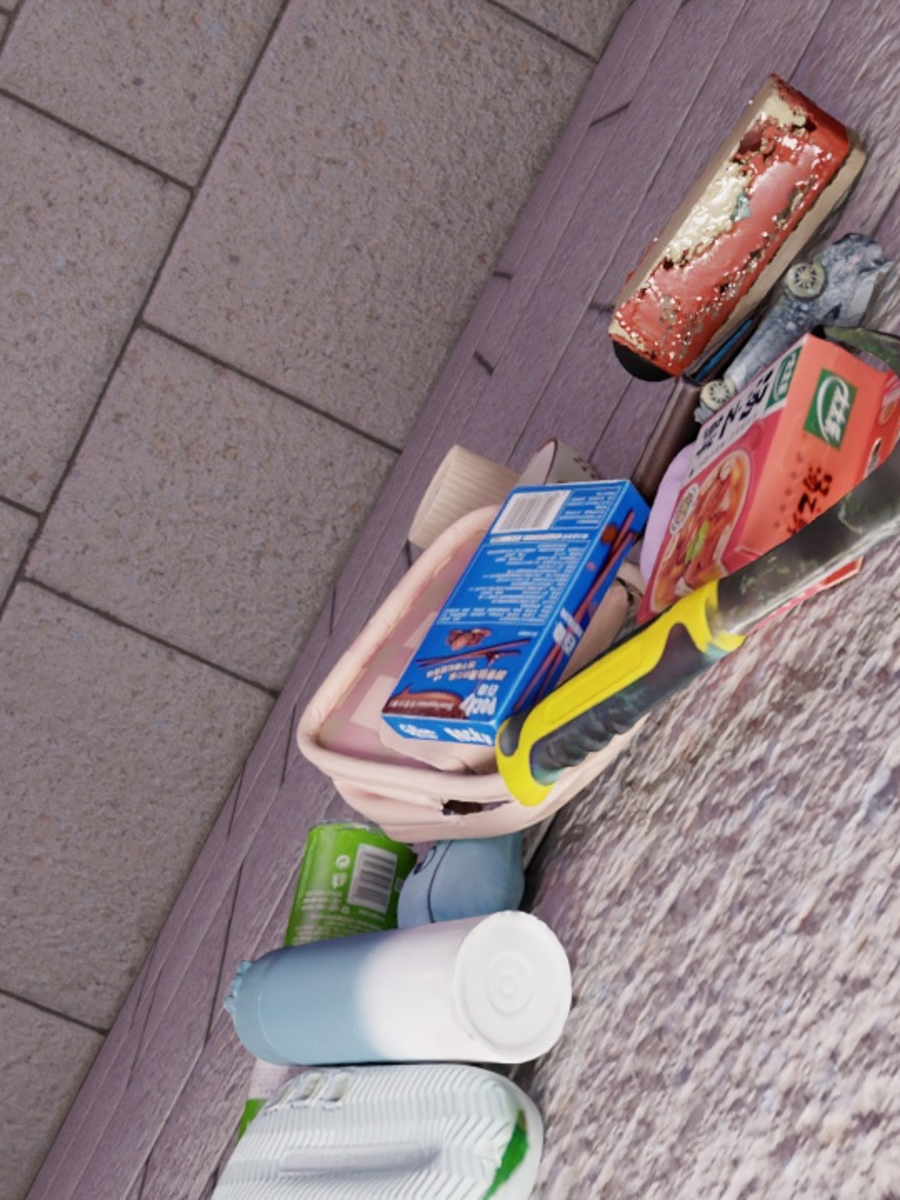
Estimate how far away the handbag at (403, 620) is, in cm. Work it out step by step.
Edges: (613, 584), (413, 844)
Actual size across the view ≈ 17.6 cm
Apparent size = √((613 − 413)² + (844 − 584)²) = 328 px
Focal length ≈ 1530 px
Depth = focal length × actual size / apparent size = 1530 × 17.6 / 328 = 82.1 cm
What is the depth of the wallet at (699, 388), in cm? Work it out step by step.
Edges: (767, 301), (637, 484)
Actual size across the view ≈ 12.3 cm
Apparent size = √((767 − 637)² + (484 − 301)²) = 224 px
Depth = focal length × actual size / apparent size = 1530 × 12.3 / 224 = 84.0 cm
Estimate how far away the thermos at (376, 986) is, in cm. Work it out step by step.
Edges: (227, 993), (571, 988)
Actual size across the view ≈ 16.5 cm
Apparent size = √((571 − 227)² + (993 − 988)²) = 344 px
Depth = focal length × actual size / apparent size = 1530 × 16.5 / 344 = 73.4 cm
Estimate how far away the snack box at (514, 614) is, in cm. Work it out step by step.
Edges: (594, 481), (442, 742)
Actual size across the view ≈ 15.5 cm
Apparent size = √((594 − 442)² + (742 − 481)²) = 302 px
Depth = focal length × actual size / apparent size = 1530 × 15.5 / 302 = 78.5 cm
